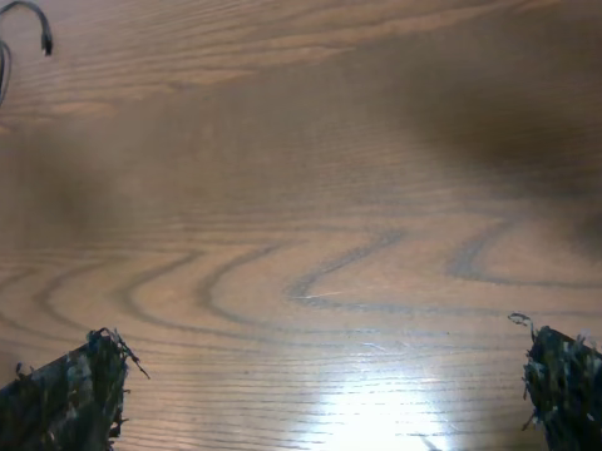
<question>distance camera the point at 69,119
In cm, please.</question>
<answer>49.6 centimetres</answer>
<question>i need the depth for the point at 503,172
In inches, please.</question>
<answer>12.6 inches</answer>
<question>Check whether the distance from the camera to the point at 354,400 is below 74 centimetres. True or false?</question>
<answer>true</answer>
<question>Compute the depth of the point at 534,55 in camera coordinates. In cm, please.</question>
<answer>32.6 centimetres</answer>
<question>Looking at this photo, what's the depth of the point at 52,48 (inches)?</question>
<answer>20.8 inches</answer>
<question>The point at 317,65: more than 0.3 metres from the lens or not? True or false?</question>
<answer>true</answer>
